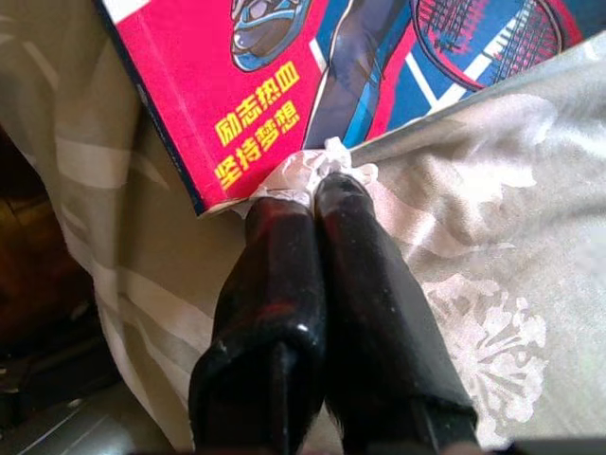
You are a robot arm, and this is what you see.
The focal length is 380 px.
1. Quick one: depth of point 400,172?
Approximately 4.3 inches
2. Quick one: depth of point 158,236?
Approximately 4.4 inches
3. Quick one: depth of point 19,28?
Approximately 4.2 inches
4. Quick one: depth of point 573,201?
Approximately 4.9 inches
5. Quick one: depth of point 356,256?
Approximately 2.6 inches
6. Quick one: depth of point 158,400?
Approximately 5.7 inches
